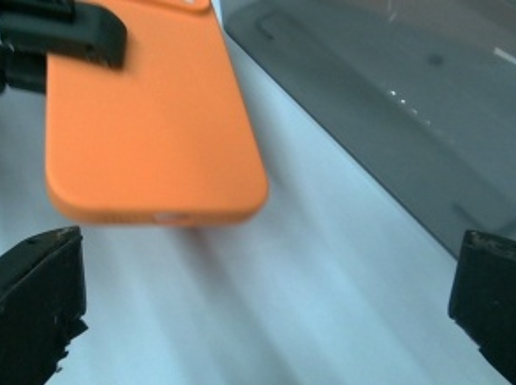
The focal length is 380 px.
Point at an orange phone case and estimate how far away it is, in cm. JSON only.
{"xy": [155, 162], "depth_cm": 12.5}
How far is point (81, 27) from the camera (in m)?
0.13
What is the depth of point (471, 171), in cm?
18.0
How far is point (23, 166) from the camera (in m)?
0.21
